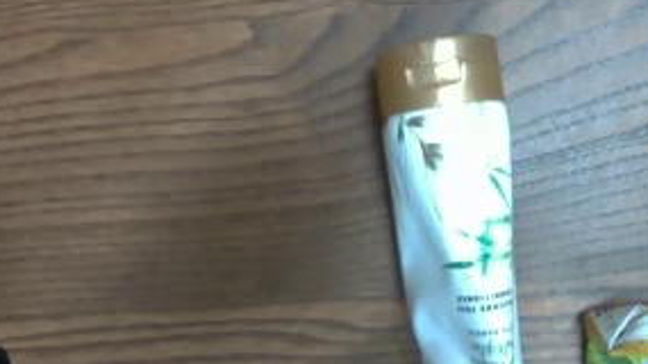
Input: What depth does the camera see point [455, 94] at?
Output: Approximately 10 in
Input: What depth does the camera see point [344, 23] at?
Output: Approximately 12 in
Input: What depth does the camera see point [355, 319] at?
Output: Approximately 12 in
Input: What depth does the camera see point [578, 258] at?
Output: Approximately 12 in
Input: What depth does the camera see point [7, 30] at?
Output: Approximately 13 in
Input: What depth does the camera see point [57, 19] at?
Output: Approximately 13 in
